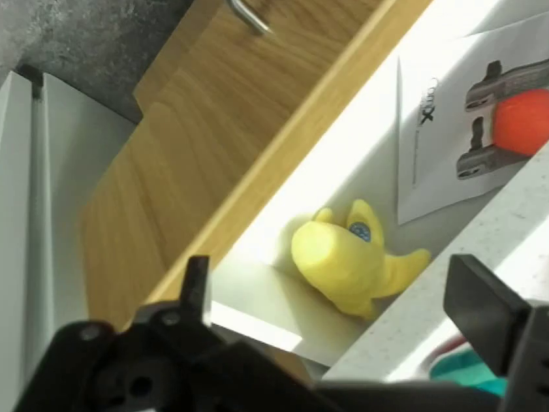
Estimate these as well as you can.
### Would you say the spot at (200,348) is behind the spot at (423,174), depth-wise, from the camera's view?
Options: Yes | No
No

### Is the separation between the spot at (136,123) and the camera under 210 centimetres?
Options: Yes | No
Yes

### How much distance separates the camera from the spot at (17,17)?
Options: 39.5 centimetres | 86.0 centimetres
86.0 centimetres

